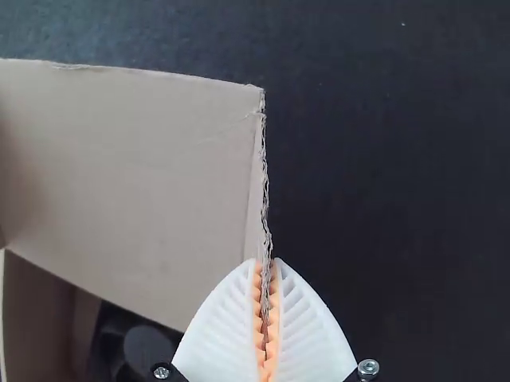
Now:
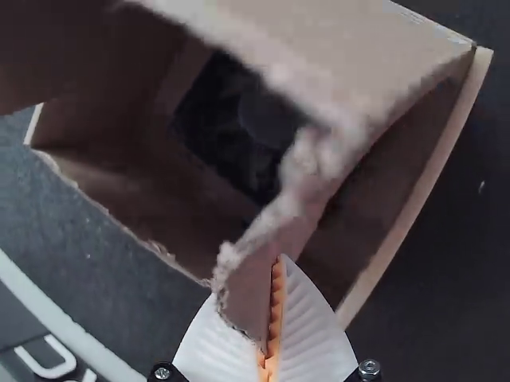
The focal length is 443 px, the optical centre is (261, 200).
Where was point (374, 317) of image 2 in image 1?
out of view
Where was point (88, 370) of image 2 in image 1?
out of view
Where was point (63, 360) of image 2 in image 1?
out of view
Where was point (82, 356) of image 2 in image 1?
out of view
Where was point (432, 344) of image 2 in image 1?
out of view
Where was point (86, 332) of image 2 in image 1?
out of view
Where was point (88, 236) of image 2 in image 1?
out of view
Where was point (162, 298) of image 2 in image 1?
out of view
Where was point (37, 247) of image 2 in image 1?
out of view
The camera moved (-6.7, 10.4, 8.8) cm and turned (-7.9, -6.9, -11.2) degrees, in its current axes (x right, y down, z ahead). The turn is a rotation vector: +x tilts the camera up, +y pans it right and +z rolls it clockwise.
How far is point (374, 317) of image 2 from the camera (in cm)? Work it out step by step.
In image 1: out of view, so can't triangulate
Estimated depth ≈ 22.5 cm
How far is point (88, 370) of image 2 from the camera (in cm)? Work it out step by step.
In image 1: out of view, so can't triangulate
Estimated depth ≈ 29.7 cm
